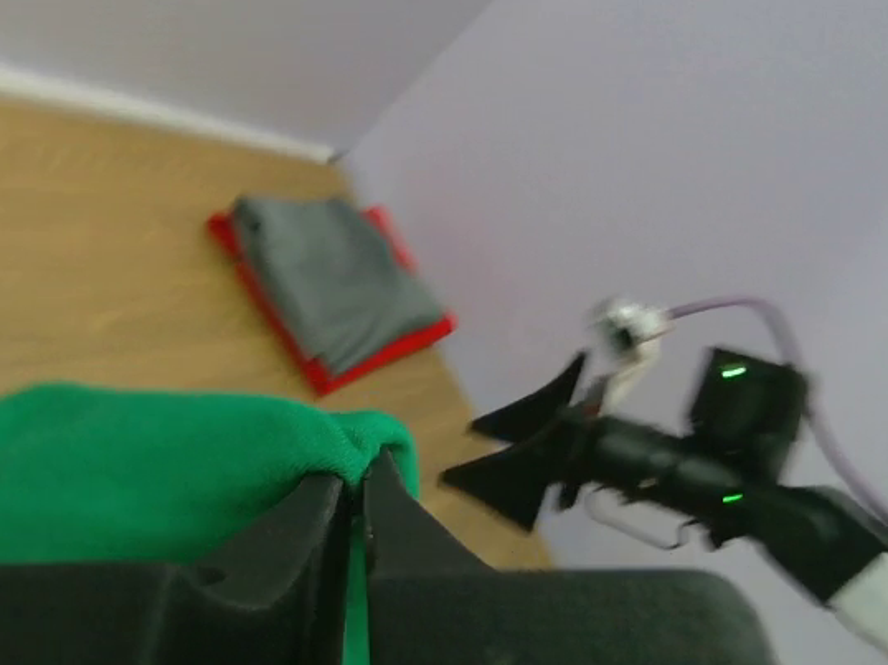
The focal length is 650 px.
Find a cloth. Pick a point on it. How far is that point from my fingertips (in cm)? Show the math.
Where the fingertips would meet: at (356, 457), depth ≈ 14.9 cm
Cloth: at (344, 297), depth ≈ 62.0 cm
Forward = object depth - fingertip depth = 62.0 - 14.9 = 47.1 cm
Right of the fingertips ≈ -3.2 cm
Down from the fingertips ≈ -9.3 cm
Distance = sqrt(forward^2 + right^2 + down^2) = sqrt(47.1^2 + (-3.2)^2 + (-9.3)^2) = 48.1 cm
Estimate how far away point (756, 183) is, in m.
0.647
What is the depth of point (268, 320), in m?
0.605
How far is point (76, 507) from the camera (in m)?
0.120
